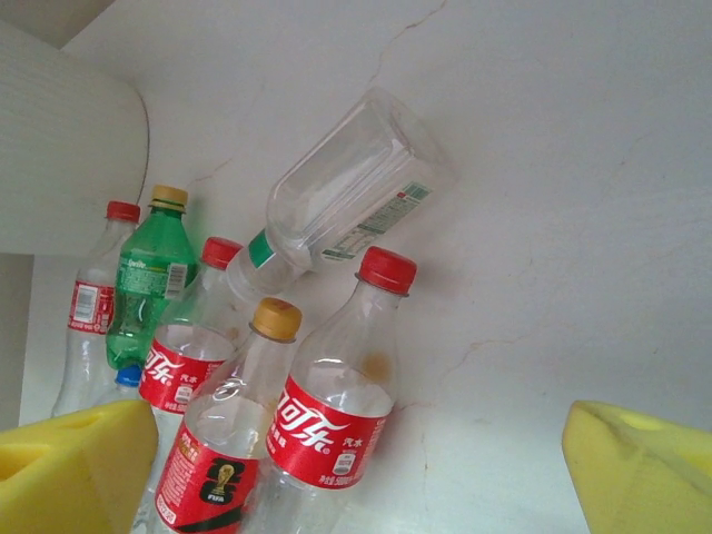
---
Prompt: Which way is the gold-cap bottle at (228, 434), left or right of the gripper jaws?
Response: Left

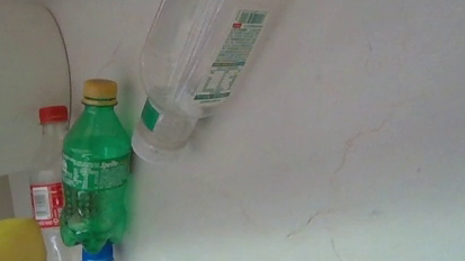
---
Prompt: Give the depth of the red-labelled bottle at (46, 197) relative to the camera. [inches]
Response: 18.1in

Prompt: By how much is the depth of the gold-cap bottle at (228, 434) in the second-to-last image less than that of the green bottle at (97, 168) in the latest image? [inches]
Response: 5.4in

